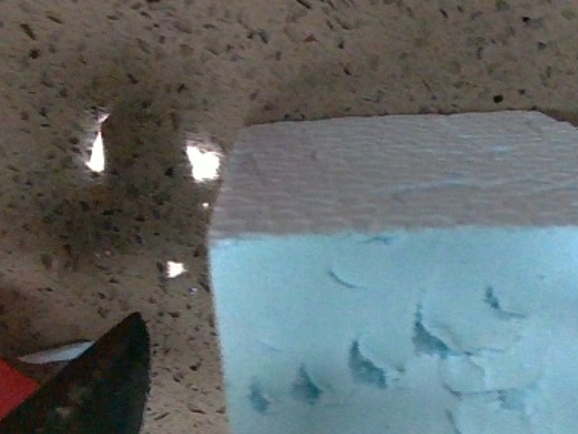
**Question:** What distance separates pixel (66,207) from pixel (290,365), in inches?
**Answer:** 2.9 inches

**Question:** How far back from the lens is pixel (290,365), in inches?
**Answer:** 2.7 inches

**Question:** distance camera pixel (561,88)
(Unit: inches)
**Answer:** 4.7 inches

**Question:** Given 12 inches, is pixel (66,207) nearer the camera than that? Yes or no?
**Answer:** yes

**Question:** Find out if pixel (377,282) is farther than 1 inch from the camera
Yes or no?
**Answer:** yes

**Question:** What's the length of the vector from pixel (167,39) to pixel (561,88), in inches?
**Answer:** 3.0 inches

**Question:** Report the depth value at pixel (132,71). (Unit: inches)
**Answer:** 4.6 inches

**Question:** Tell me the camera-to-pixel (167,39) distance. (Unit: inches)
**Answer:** 4.6 inches

